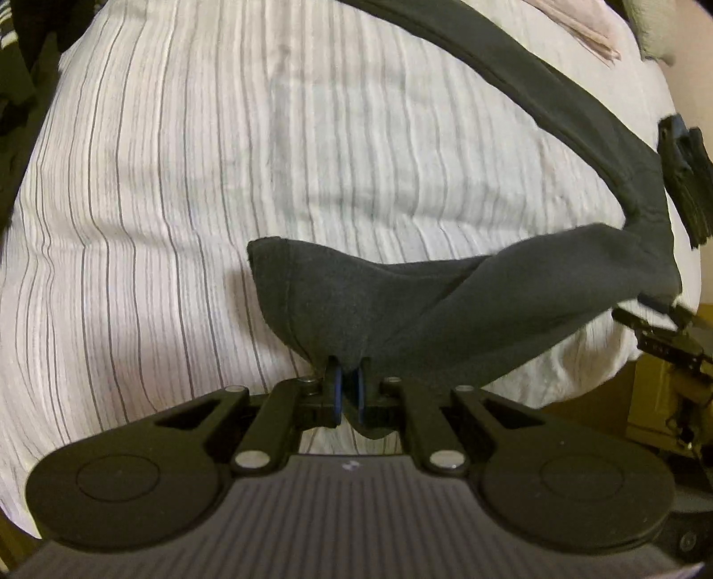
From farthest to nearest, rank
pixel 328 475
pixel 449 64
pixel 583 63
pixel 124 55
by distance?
pixel 583 63, pixel 449 64, pixel 124 55, pixel 328 475

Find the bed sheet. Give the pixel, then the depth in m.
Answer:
(178,200), 0.209 m

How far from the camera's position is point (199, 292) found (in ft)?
0.715

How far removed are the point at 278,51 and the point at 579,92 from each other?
0.474 metres

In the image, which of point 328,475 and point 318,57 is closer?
point 328,475

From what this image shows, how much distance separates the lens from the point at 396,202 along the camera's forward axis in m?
0.264

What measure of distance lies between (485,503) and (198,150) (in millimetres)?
257

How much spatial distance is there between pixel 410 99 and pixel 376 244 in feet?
0.472

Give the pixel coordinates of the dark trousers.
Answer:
(356, 307)

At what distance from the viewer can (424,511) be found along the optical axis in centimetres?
4.8

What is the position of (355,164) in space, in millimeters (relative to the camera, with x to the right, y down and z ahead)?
(3, -102, 251)

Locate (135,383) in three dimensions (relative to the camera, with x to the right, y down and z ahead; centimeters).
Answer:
(-16.0, 6.7, 20.1)

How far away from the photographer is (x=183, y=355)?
21.4cm

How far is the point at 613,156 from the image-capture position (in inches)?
15.29

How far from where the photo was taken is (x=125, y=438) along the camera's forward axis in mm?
59

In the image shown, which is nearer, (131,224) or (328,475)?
(328,475)

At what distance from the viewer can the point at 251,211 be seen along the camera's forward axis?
8.97 inches

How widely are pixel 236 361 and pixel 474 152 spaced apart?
28.2 centimetres

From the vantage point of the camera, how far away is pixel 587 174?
0.360 metres
